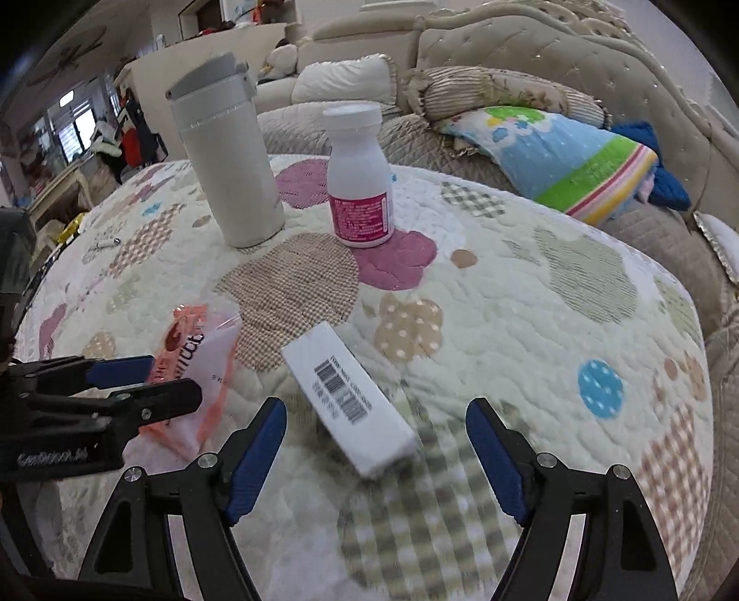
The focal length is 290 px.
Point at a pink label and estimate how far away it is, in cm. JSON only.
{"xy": [358, 220], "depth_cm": 19.6}
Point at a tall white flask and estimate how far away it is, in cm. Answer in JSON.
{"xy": [224, 165], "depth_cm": 16.7}
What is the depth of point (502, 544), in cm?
9.5
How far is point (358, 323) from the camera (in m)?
0.17
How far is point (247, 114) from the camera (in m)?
0.15
